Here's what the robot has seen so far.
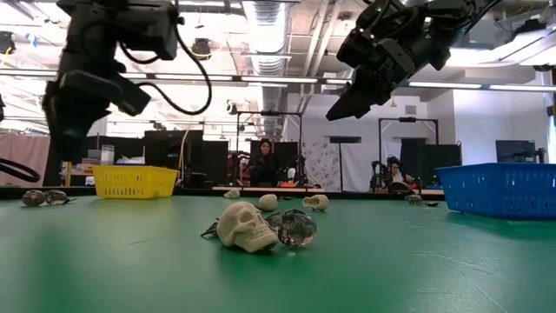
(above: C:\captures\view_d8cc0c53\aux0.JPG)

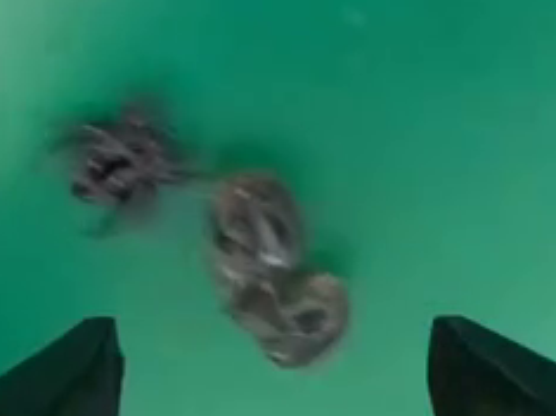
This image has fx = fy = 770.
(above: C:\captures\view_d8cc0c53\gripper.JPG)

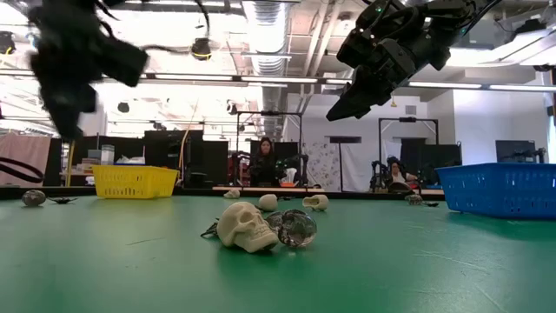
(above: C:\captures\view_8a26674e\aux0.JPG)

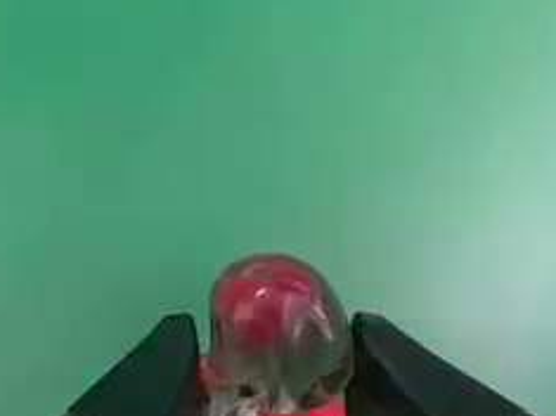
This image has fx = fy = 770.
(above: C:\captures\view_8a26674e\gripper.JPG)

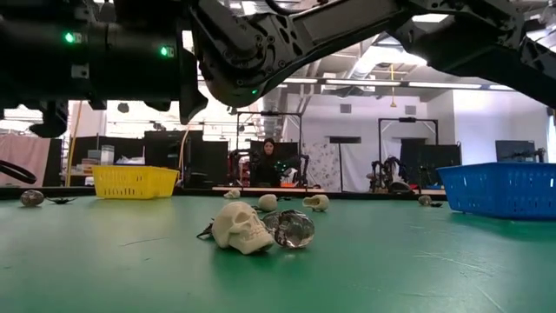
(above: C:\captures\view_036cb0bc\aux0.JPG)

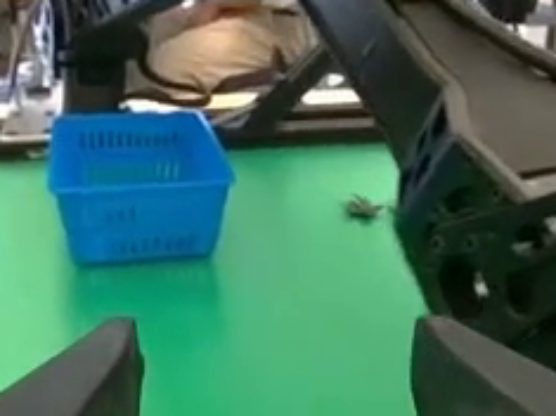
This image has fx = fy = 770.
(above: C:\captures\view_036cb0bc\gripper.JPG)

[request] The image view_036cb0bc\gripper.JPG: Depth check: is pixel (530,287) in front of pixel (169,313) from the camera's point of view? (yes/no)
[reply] Yes
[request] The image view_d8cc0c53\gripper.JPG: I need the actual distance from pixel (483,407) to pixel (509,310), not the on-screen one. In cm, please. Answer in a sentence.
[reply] Pixel (509,310) lies at a distance from pixel (483,407) of about 7.2 centimeters.
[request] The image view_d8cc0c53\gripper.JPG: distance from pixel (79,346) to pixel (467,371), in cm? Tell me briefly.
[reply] Straight-line distance, pixel (79,346) to pixel (467,371): 4.8 centimeters.
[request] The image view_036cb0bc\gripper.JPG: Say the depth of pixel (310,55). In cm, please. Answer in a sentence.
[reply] Relative to the camera, pixel (310,55) sits at a depth of 66.1 centimeters.
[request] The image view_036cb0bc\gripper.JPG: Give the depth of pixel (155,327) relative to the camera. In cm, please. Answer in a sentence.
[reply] The camera is separated from pixel (155,327) by 42.5 centimeters.
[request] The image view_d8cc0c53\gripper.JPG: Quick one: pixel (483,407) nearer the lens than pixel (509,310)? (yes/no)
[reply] Yes
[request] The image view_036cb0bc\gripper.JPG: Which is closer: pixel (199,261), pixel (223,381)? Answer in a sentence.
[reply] Looking at pixel (199,261) and pixel (223,381), what sits nearer the lens is pixel (223,381).
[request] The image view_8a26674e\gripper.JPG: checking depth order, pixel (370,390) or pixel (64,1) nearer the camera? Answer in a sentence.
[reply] The nearer to the camera, of pixel (370,390) and pixel (64,1), is pixel (370,390).
